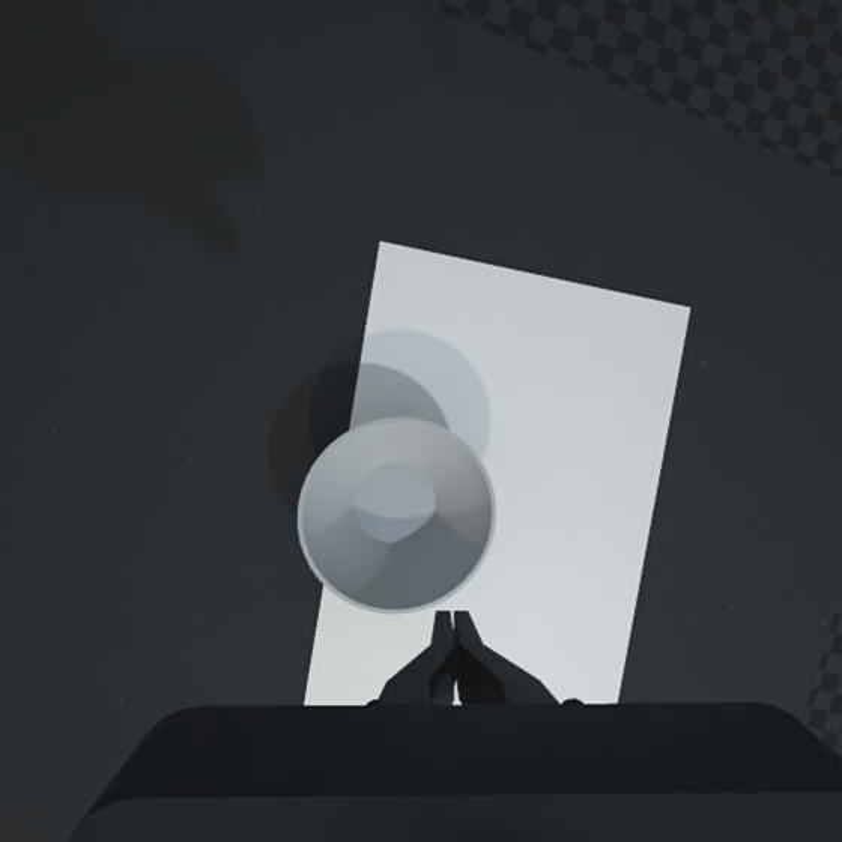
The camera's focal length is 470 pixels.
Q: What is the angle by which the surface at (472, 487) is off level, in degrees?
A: 55
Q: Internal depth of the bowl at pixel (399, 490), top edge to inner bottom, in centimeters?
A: 3.7
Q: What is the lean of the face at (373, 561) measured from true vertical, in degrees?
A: 43
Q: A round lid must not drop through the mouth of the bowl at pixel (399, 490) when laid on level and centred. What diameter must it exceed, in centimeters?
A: 11.1
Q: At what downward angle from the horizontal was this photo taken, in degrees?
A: 82
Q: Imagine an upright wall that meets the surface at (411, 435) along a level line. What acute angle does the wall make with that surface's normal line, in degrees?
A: 54
